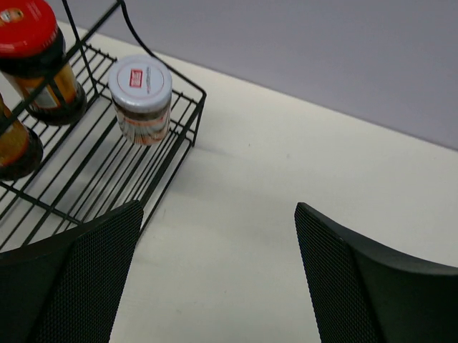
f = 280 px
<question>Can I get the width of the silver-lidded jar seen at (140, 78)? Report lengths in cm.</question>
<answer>5.4 cm</answer>
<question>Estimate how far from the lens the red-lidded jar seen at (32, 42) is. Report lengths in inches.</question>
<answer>8.6 in</answer>
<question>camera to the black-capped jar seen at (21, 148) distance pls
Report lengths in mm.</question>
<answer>274 mm</answer>
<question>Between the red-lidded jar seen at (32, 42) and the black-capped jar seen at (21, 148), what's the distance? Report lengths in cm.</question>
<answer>10.9 cm</answer>
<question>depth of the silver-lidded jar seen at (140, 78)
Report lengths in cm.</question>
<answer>27.3 cm</answer>
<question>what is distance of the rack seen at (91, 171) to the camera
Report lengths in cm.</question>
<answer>46.1 cm</answer>
